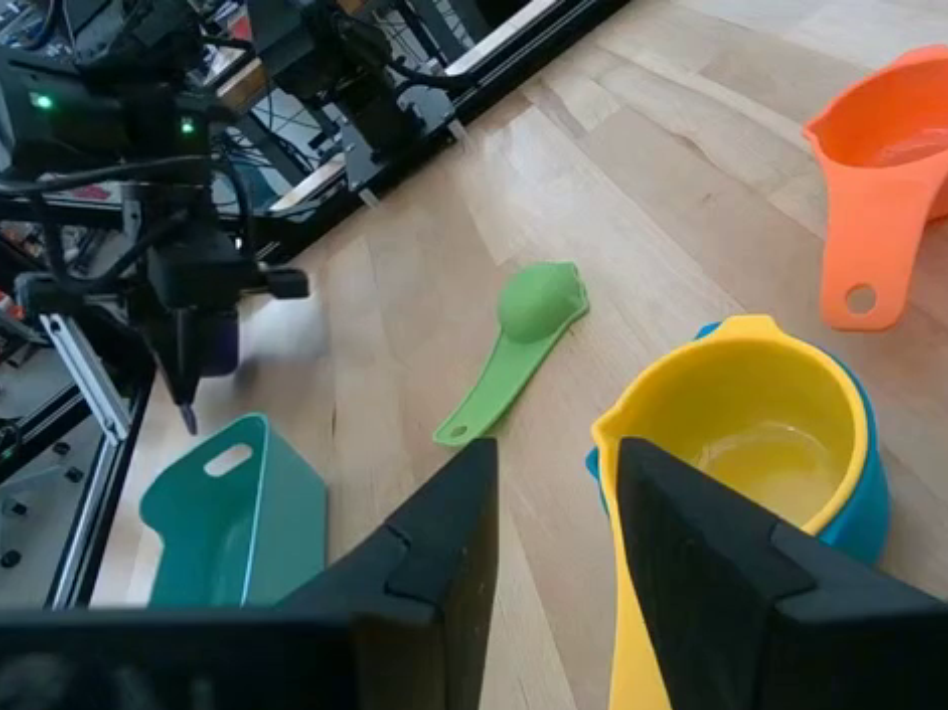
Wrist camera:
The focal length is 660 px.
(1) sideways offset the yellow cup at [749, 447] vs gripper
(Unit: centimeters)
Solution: right by 7.7
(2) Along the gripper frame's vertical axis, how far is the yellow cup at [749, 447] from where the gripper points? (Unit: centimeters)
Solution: down by 5.6
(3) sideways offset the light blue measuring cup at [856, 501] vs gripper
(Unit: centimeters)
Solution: right by 8.1
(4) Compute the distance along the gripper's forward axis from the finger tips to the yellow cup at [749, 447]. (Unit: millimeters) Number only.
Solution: 113
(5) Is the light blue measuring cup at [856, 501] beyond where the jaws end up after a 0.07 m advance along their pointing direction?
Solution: Nope.
